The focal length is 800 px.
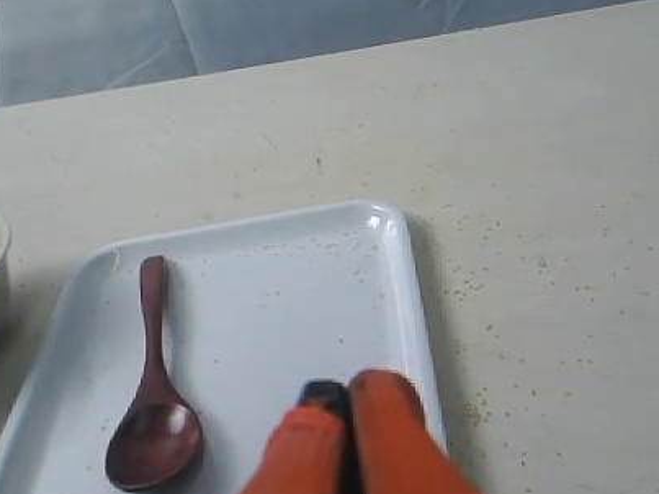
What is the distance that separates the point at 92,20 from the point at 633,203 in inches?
22.56

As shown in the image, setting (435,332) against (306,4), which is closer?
(435,332)

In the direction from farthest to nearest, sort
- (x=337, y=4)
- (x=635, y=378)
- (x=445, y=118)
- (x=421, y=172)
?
(x=337, y=4)
(x=445, y=118)
(x=421, y=172)
(x=635, y=378)

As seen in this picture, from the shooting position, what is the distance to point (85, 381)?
1.322 ft

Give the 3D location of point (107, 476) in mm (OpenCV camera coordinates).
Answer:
(-95, 98, 351)

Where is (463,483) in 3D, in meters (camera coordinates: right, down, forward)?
(0.014, 0.025, 0.085)

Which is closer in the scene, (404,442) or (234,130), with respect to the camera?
(404,442)

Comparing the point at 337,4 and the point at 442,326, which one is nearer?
the point at 442,326

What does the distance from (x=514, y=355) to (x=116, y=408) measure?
18.6 cm

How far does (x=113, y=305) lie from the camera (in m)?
0.449

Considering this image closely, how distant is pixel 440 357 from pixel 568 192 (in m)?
0.143

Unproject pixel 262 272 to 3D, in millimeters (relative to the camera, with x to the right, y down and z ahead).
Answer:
(-37, 14, 445)

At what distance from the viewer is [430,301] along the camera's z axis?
0.403 meters

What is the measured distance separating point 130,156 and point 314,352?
0.912 ft

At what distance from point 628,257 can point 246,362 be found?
195 mm

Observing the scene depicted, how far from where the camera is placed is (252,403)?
368mm

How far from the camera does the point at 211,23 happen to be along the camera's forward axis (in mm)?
782

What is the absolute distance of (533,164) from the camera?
48.3 centimetres

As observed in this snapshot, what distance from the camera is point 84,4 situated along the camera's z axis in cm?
78.5

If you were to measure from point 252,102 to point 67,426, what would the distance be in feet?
1.058

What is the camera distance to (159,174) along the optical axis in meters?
0.564

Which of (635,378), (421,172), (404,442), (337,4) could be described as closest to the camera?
(404,442)

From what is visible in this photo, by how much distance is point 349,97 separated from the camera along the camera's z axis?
1.984 ft
